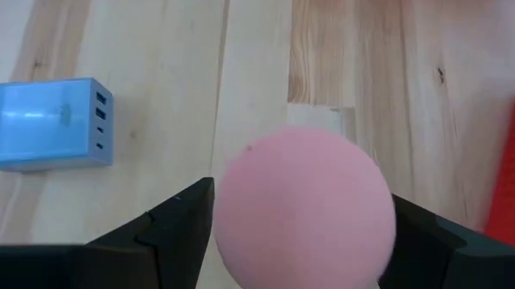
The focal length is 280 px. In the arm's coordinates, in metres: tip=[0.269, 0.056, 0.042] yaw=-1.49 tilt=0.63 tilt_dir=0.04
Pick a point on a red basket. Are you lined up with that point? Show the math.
Red basket: at (509, 223)
Where the gripper would land if lowered straight down: (282, 190)
Error right in the image ≈ 0.124 m
Error up in the image ≈ -0.012 m
Image right, in the arm's axes = (cos(yaw), sin(yaw)) = (cos(-1.49), sin(-1.49)) = (0.081, -0.997)
Image up, in the arm's axes = (-sin(yaw), cos(yaw)) = (0.997, 0.081)
Move = error right × image right + error up × image up = 0.124 × (0.081, -0.997) + (-0.012) × (0.997, 0.081) = (-0.002, -0.125) m
Goal = tip + move = (0.269, 0.056) + (-0.002, -0.125) = (0.267, -0.069) m
Distance to move = √((-0.002)² + (-0.125)²) = 0.125 m
Lined up (within 0.02 m)? 0.125 ≥ 0.02, so no
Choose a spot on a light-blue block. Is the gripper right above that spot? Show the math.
Light-blue block: at (46, 119)
Where the gripper would land if lowered straight down: (282, 190)
Error right in the image ≈ -0.118 m
Error up in the image ≈ 0.039 m
Image right, in the arm's axes = (cos(yaw), sin(yaw)) = (cos(-1.49), sin(-1.49)) = (0.081, -0.997)
Image up, in the arm's axes = (-sin(yaw), cos(yaw)) = (0.997, 0.081)
Move = error right × image right + error up × image up = -0.118 × (0.081, -0.997) + 0.039 × (0.997, 0.081) = (0.029, 0.121) m
Goal = tip + move = (0.269, 0.056) + (0.029, 0.121) = (0.298, 0.177) m
Distance to move = √(0.029² + 0.121²) = 0.124 m
Lined up (within 0.02 m)? 0.124 ≥ 0.02, so no
